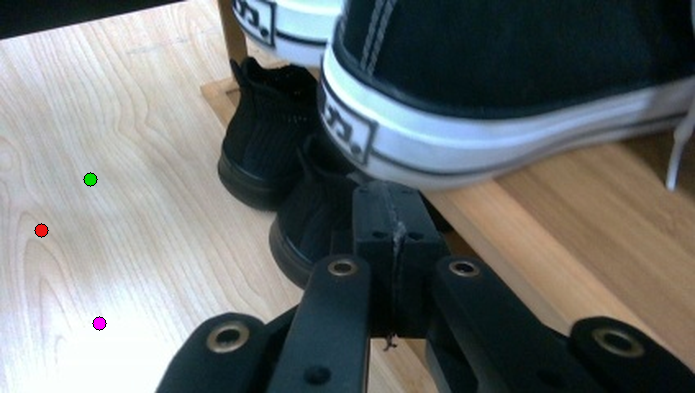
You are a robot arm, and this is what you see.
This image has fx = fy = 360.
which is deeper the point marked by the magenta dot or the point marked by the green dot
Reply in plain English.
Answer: The point marked by the green dot is the farther one.
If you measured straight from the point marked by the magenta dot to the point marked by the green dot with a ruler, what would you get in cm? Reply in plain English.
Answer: Close to 13.5 cm.
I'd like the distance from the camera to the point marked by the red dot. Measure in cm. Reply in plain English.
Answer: Around 28.9 cm.
